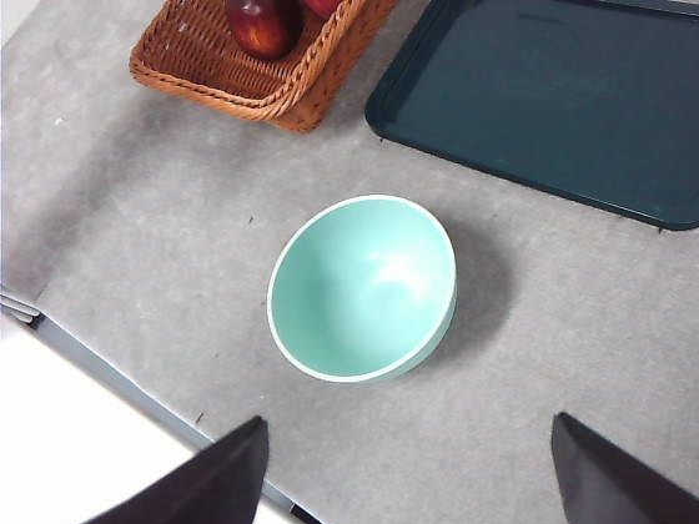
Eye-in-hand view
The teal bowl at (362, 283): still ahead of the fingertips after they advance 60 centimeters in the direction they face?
No.
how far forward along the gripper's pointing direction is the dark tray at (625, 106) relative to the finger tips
~29.3 centimeters.
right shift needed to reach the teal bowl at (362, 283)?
No.
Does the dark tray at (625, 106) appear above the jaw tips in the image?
Yes.
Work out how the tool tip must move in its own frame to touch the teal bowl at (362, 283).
Left 3.3 centimeters, down 6.1 centimeters, forward 26.5 centimeters.
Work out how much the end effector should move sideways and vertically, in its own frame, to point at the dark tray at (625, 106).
Right 14.4 centimeters, up 5.5 centimeters.
